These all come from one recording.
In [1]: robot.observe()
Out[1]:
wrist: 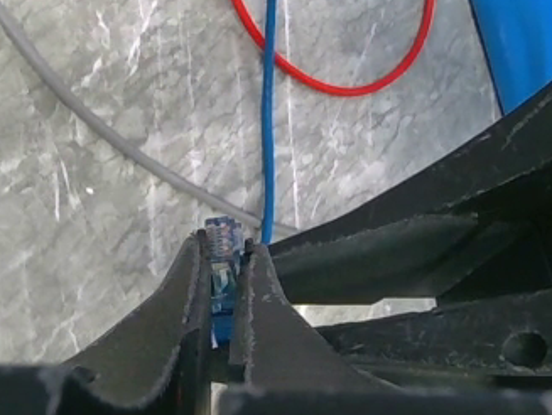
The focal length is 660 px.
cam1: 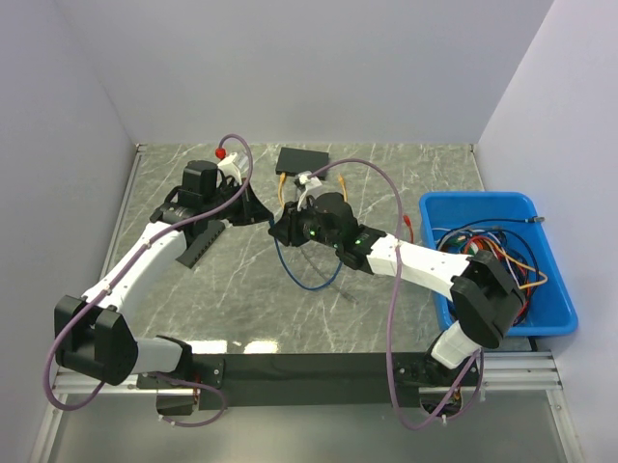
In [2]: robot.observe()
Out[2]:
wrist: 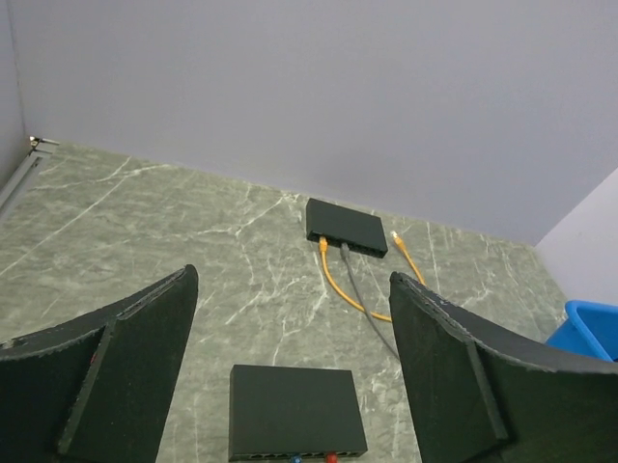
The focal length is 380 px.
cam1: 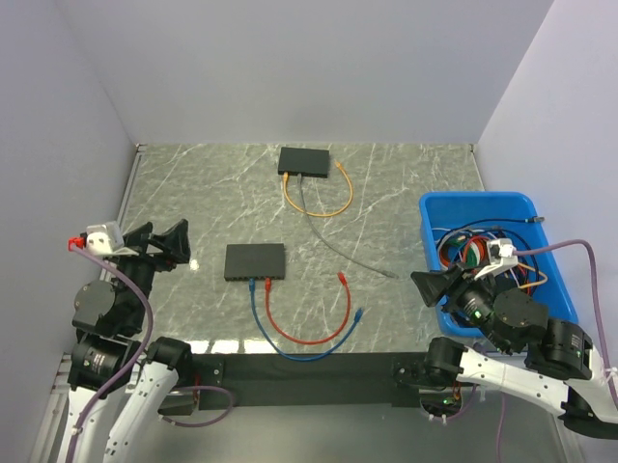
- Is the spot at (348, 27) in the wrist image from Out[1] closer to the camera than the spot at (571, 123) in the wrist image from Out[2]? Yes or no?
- yes
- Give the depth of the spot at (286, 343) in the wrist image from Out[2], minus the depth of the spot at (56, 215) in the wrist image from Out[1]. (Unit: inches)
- 7.8 inches
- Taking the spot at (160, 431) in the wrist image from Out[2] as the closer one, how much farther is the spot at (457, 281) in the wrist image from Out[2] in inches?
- around 25.9 inches
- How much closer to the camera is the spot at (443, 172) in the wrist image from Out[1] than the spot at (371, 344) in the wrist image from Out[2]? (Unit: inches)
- 16.4 inches
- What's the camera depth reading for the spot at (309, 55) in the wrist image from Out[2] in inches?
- around 24.3 inches
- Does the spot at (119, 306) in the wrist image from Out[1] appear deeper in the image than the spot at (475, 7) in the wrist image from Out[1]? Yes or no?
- no
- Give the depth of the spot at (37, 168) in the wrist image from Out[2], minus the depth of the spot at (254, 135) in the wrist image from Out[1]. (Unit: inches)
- 7.7 inches
